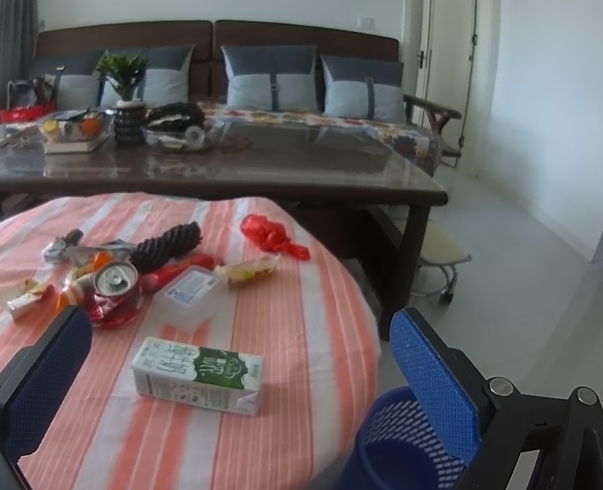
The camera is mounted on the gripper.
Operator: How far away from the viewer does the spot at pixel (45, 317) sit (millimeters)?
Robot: roughly 347 mm
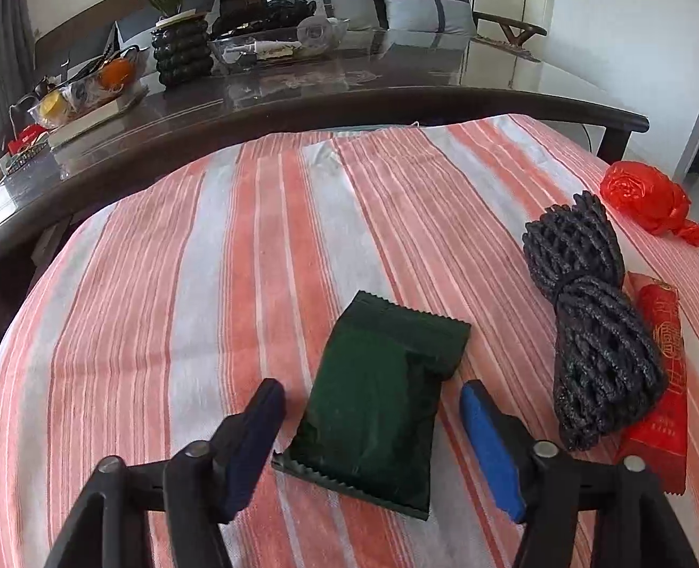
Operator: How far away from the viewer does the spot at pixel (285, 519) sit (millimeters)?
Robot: roughly 88 mm
